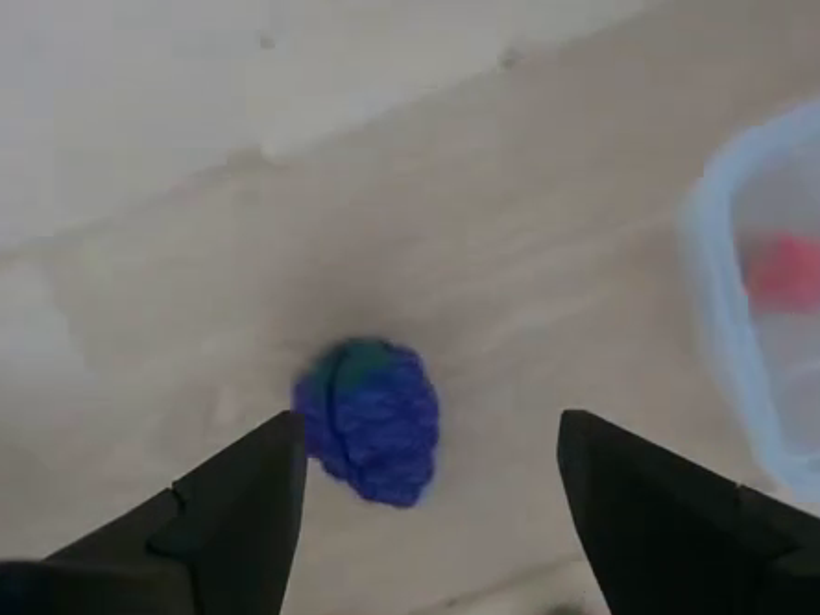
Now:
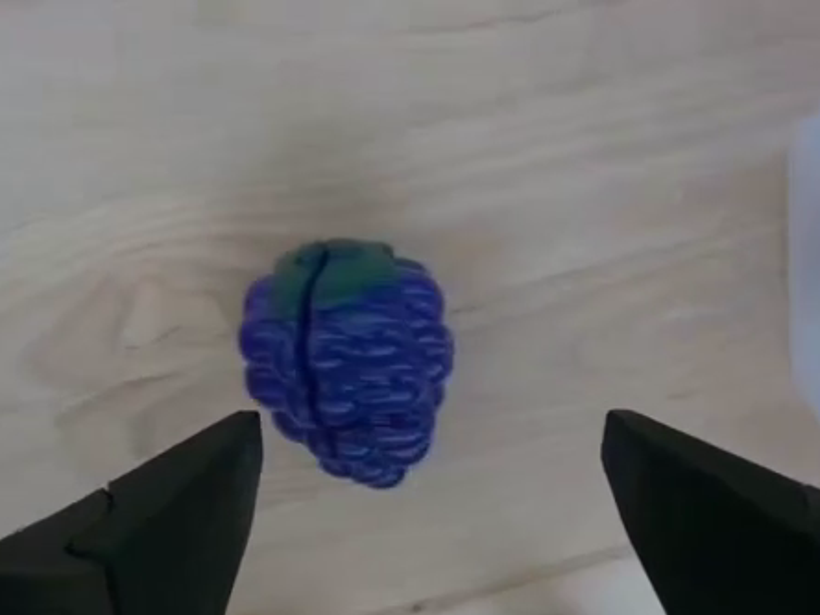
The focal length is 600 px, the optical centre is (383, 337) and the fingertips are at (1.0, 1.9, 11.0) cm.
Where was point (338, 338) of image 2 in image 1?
[355, 409]
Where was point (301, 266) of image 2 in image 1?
[327, 365]
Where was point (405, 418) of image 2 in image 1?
[410, 453]
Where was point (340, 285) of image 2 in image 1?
[352, 374]
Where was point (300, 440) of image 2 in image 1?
[340, 478]
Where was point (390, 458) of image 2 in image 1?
[405, 484]
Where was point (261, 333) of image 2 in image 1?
[304, 410]
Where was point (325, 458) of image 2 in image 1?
[359, 489]
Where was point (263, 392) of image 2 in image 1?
[308, 450]
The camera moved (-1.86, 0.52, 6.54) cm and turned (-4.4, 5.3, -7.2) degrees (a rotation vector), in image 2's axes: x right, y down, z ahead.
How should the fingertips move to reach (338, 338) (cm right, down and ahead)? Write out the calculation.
Match in image 1: (355, 409)
Lens distortion: small
With the camera's turn undone = (355, 409) rotated by (4.4, -5.3, 7.2) degrees = (293, 356)
Shift in x = 293 - 338 = -45 px
Pixels from centre = 293 - 383 = -90 px
Depth = (focal length * move right - pixels from centre * move ahead) / shift = (600 * (-1.86) - (-90) * 6.54) / (-45) = (-1116 - (-588.6)) / (-45) = -527.4 / (-45) = 11.7 cm
Right of the camera = (x - centre x) * depth / focal length = (338 - 383) * 11.7 / 600 = -0.9 cm
Down from the camera = (y - centre y) * depth / focal length = (338 - 337) * 11.7 / 600 = 0.0 cm
Offset = (right, down, depth) - fingertips = (-0.9, 0.0, 11.7) - (1.0, 1.9, 11.0) = (-1.9, -1.9, 0.7) cm
Between the fingers? maybe
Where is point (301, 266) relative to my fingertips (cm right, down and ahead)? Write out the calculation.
Match in image 1: (327, 365)
Lens distortion: small
With the camera's turn undone = (327, 365) rotated by (4.4, -5.3, 7.2) degrees = (270, 308)
Shift in y = 308 - 266 = 42 px
Pixels from centre = 308 - 337 = -29 px
Depth = (focal length * move down - pixels from centre * move ahead) / shift = (600 * 0.52 - (-29) * 6.54) / 42 = (312 - (-189.66)) / 42 = 501.66 / 42 = 11.9 cm
Right of the camera = (x - centre x) * depth / focal length = (301 - 383) * 11.9 / 600 = -1.6 cm
Down from the camera = (y - centre y) * depth / focal length = (266 - 337) * 11.9 / 600 = -1.4 cm
Offset = (right, down, depth) - fingertips = (-1.6, -1.4, 11.9) - (1.0, 1.9, 11.0) = (-2.6, -3.3, 0.9) cm
Between the fingers? no
